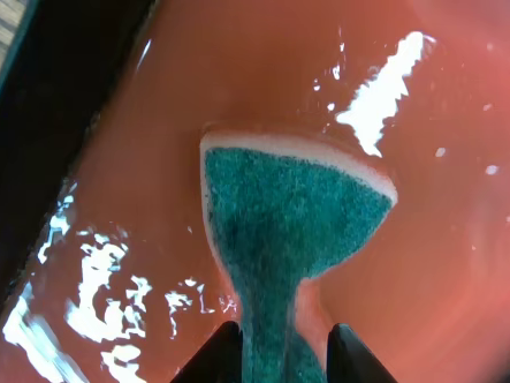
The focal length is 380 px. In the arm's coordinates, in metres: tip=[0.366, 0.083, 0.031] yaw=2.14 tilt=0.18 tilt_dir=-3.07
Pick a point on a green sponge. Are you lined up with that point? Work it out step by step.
Green sponge: at (296, 212)
Spot straight below the gripper: (275, 293)
Error right in the image ≈ 0.007 m
Error up in the image ≈ 0.026 m
Image right, in the arm's axes = (cos(yaw), sin(yaw)) = (cos(2.14), sin(2.14)) = (-0.539, 0.842)
Image up, in the arm's axes = (-sin(yaw), cos(yaw)) = (-0.842, -0.539)
Move = error right × image right + error up × image up = 0.007 × (-0.539, 0.842) + 0.026 × (-0.842, -0.539) = (-0.026, -0.008) m
Goal = tip + move = (0.366, 0.083) + (-0.026, -0.008) = (0.340, 0.075) m
Length of the move = √((-0.026)² + (-0.008)²) = 0.027 m
Lined up (within 0.02 m)? 0.027 ≥ 0.02, so no
